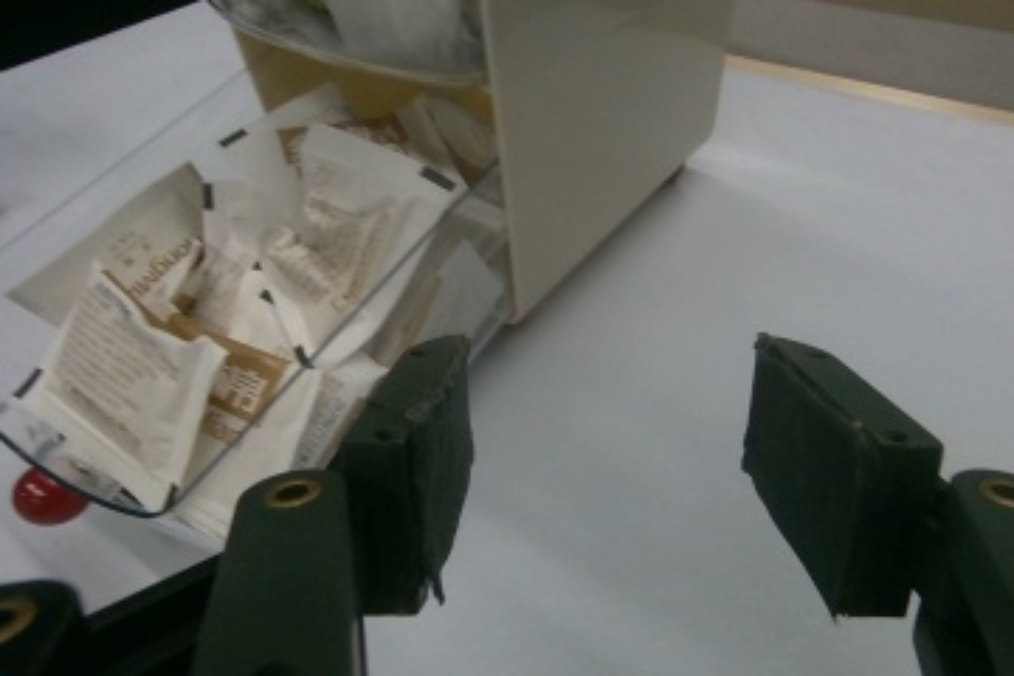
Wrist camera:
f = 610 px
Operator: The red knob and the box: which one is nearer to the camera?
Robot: red knob
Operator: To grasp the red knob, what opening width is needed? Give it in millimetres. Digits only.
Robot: 11
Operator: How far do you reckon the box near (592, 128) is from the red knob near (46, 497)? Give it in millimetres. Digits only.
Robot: 188
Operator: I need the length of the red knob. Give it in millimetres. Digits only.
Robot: 16
